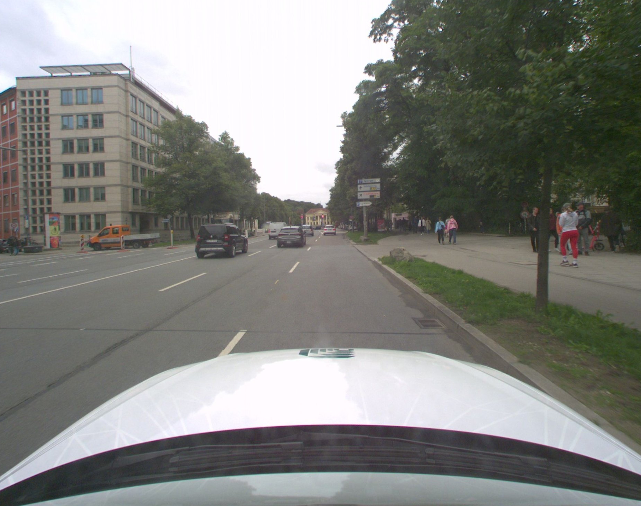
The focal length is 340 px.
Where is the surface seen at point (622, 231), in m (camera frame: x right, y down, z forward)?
(11.10, -0.82, 12.21)

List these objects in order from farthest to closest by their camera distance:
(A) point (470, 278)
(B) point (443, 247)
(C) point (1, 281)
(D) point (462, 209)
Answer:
(D) point (462, 209) → (B) point (443, 247) → (C) point (1, 281) → (A) point (470, 278)

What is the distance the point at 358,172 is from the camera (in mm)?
34573

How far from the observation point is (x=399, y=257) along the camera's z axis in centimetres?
1149

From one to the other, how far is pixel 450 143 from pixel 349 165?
3746 cm

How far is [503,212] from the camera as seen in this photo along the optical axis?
26143 millimetres

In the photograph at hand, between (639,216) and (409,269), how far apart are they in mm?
10176

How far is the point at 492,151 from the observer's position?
4.43m

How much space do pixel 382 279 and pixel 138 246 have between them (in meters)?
30.0

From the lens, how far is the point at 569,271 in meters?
8.28

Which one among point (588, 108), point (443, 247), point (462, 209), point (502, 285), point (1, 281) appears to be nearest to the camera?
point (588, 108)

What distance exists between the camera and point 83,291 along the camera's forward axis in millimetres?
8293

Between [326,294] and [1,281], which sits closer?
[326,294]

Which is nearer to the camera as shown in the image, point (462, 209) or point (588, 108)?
point (588, 108)

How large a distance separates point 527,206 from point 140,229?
165 ft

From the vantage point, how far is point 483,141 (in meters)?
4.85

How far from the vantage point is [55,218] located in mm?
34999

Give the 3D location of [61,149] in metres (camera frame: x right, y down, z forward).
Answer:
(-32.10, -12.80, 40.79)

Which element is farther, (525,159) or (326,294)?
(326,294)

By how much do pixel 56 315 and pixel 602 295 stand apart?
30.9 feet

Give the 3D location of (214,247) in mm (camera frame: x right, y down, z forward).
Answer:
(-4719, -263, 15018)

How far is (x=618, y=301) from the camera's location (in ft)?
17.5

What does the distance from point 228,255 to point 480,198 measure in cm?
2011
